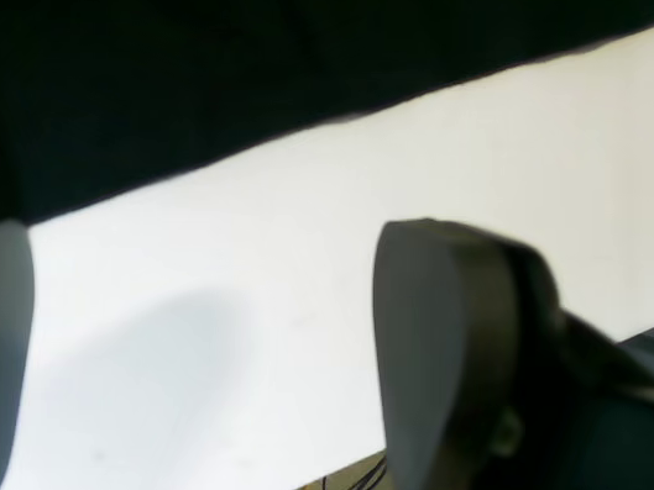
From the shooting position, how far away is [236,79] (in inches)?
4.96

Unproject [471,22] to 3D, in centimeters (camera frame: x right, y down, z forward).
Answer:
(2.9, -4.6, 15.0)

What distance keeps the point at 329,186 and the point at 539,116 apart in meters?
0.056

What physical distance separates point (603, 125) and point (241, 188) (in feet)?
0.311

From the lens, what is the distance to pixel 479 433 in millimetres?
81

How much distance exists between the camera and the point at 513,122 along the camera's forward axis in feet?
0.532

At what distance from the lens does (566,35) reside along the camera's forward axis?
6.44 inches

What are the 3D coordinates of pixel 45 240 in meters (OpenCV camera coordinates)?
(-0.050, -0.001, 0.114)

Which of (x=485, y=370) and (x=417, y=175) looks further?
(x=417, y=175)

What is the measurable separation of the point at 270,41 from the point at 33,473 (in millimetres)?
93

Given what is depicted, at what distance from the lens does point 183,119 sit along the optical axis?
0.400 ft

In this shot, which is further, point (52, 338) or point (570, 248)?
point (570, 248)

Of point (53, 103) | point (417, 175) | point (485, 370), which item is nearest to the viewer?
point (485, 370)

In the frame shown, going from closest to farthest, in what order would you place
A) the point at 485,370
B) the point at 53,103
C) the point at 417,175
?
the point at 485,370
the point at 53,103
the point at 417,175

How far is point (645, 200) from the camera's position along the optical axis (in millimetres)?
188

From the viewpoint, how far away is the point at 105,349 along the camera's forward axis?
0.402 feet

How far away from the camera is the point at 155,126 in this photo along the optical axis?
0.119 meters

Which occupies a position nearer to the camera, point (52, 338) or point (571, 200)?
point (52, 338)

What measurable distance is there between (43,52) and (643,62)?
0.461ft

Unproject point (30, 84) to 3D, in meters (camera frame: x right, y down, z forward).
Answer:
(-0.049, -0.027, 0.107)

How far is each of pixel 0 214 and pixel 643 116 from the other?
0.502 feet

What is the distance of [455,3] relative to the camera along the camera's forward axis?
0.147 m

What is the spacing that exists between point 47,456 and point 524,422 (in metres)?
0.088
